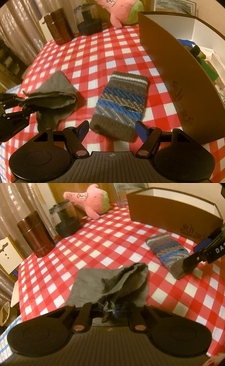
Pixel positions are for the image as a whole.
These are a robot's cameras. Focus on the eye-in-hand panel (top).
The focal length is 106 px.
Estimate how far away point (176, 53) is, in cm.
13.2
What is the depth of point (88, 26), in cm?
39.3
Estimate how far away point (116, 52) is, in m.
0.312
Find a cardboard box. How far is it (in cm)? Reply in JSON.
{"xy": [175, 79], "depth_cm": 15.9}
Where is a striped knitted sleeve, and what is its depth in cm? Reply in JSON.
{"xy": [121, 101], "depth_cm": 19.5}
